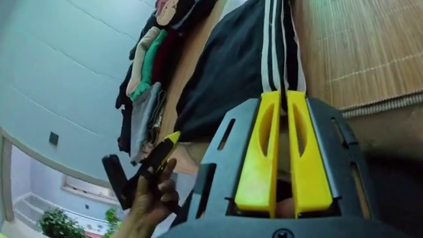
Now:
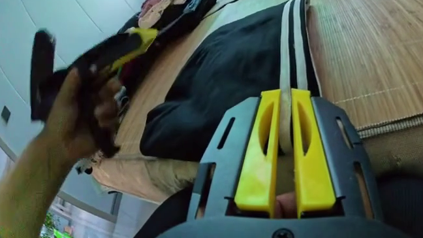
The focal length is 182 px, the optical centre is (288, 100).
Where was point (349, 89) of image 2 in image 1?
[329, 71]
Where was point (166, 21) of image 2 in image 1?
[181, 13]
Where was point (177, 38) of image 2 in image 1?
[197, 25]
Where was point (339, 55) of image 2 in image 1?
[324, 33]
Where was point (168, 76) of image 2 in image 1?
[193, 65]
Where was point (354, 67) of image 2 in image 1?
[337, 46]
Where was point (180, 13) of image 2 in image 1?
[193, 2]
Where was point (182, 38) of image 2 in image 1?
[201, 24]
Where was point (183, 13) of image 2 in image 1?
[195, 2]
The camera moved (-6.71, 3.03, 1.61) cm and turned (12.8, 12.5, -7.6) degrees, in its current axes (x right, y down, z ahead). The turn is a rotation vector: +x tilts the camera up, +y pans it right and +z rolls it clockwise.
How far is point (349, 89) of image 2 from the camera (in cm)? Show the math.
In image 1: (329, 71)
Lens distortion: small
With the camera's turn undone = (329, 71) rotated by (-12.8, -12.5, 7.6) degrees = (289, 115)
Parallax in x = 289 - 349 = -60 px
Pixels from centre = 289 - 288 = 1 px
Depth = (focal length * move right - pixels from centre * move ahead) / parallax = (182 * (-6.71) - 1 * 1.61) / (-60) = (-1221.22 - 1.61) / (-60) = -1222.83 / (-60) = 20.4 cm
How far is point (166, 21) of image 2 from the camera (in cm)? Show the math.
In image 1: (181, 13)
Lens distortion: too large to triangulate
Estimated depth: about 77.0 cm
